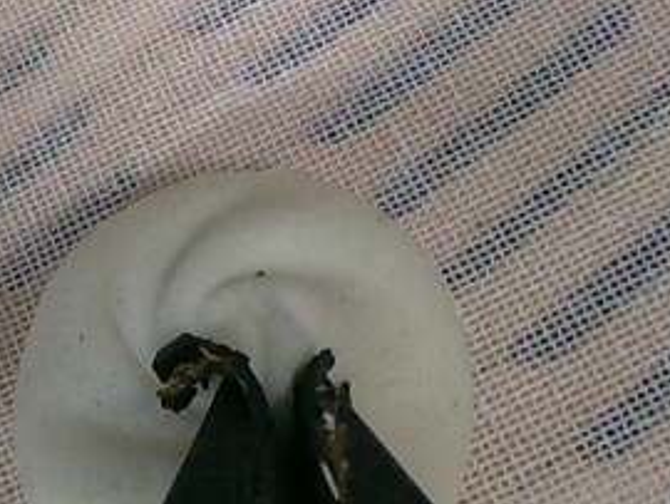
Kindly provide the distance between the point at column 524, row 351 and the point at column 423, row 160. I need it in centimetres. 3.0 centimetres
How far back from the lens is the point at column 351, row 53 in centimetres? 15.0 centimetres
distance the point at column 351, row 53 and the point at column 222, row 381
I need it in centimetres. 7.3 centimetres
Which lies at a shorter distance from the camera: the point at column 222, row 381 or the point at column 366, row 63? The point at column 222, row 381
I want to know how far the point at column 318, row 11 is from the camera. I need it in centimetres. 15.1 centimetres
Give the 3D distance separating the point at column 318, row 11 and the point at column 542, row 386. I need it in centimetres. 6.3 centimetres
